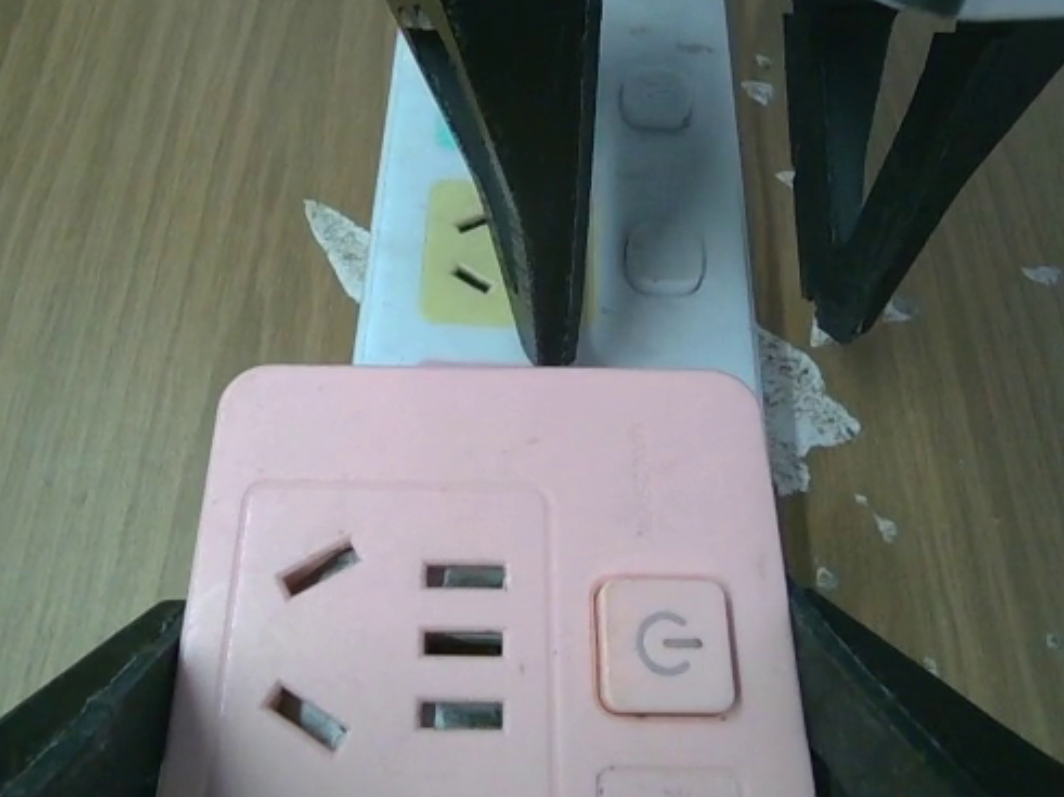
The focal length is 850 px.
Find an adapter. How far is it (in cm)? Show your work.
Location: (486, 635)
Edges: (187, 617), (787, 617)
Span in pixels = 787 - 187 = 600 px
Real span ≈ 5.9 cm
Depth = focal length × real span / span in pixels = 850 × 5.9 / 600 = 8.4 cm
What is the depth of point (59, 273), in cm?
20.3
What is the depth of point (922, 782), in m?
0.062
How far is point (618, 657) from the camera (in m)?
0.081
